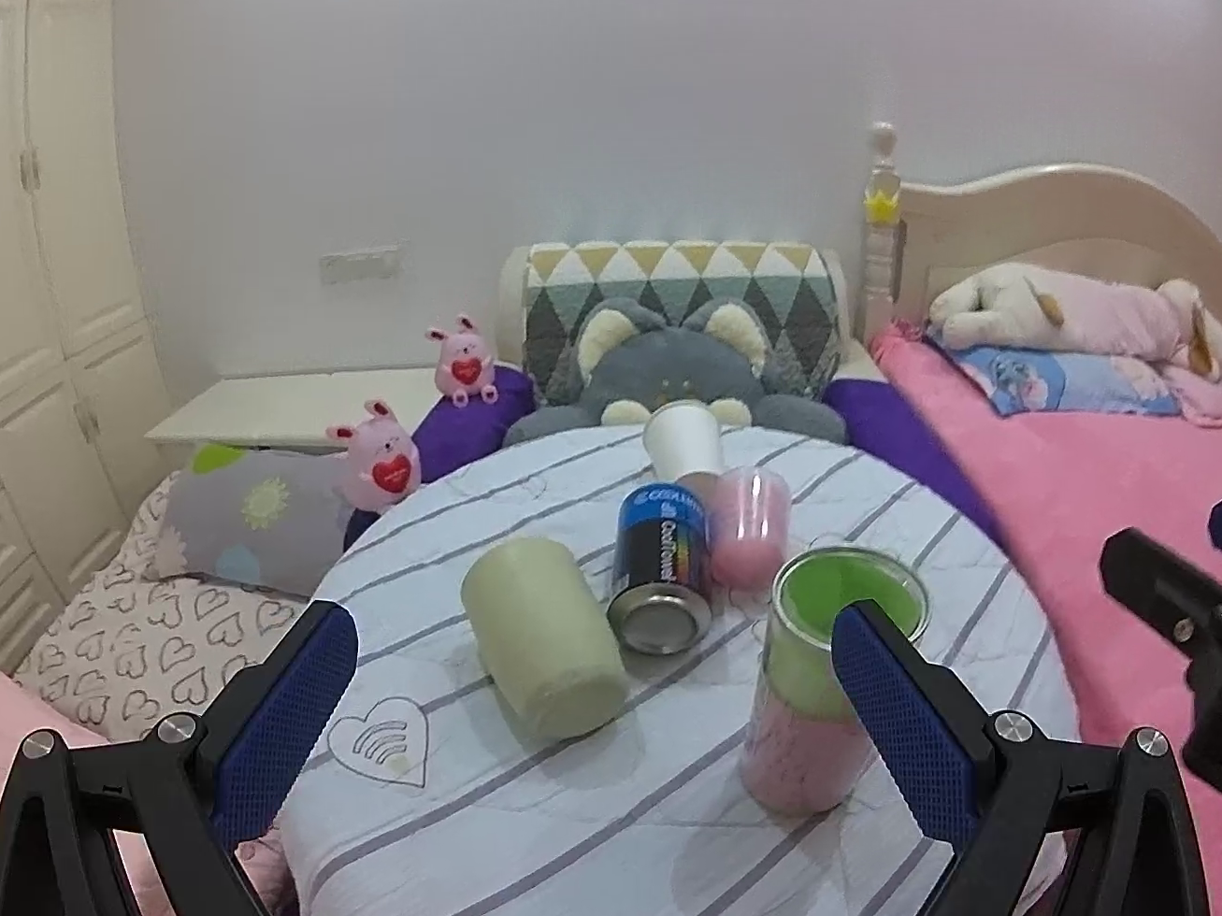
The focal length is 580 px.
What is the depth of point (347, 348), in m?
1.500
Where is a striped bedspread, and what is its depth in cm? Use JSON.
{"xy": [491, 880], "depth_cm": 21.3}
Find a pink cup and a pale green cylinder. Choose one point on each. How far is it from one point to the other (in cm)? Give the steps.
Pink cup: at (751, 501), depth ≈ 39.1 cm
Pale green cylinder: at (548, 649), depth ≈ 28.3 cm
Difference in the image plane ≈ 14.9 cm
Depth difference = 39.1 - 28.3 = 10.8 cm
Total distance = √(difference in the image plane² + depth difference²) = √(14.9² + 10.8²) = 18.4 cm
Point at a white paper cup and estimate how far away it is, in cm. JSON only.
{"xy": [683, 437], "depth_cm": 48.0}
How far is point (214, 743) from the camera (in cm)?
6.1
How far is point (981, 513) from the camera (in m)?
0.671
